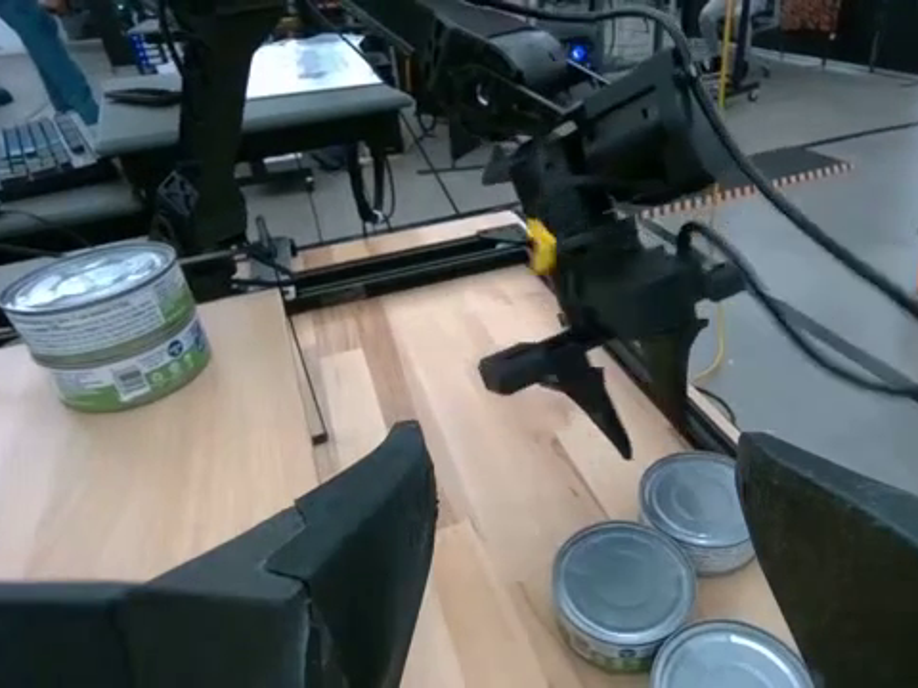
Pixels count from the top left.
Question: Relative move from jaws to the lid at [622, 574]? Roughly is fine.
Answer: Right 4 centimetres, then down 20 centimetres, then forward 21 centimetres

